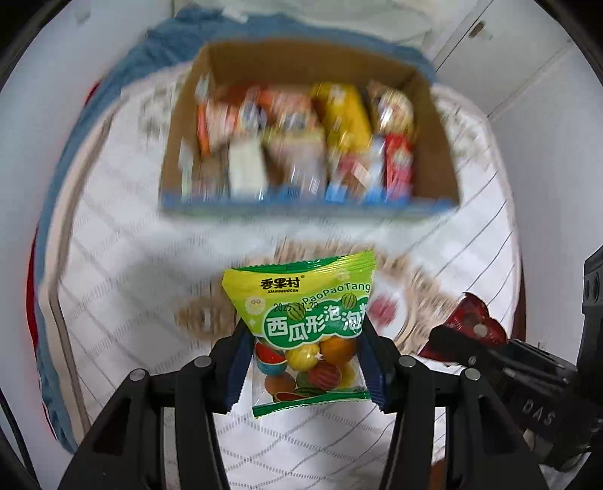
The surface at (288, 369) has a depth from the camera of 0.102 m.
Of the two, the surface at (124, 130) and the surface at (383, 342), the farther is the surface at (124, 130).
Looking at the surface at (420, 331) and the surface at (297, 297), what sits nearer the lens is the surface at (297, 297).
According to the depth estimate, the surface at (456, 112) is 0.337 m from the camera.
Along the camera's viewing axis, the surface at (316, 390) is 0.098 m out.
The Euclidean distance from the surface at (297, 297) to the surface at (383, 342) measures 0.042 m.
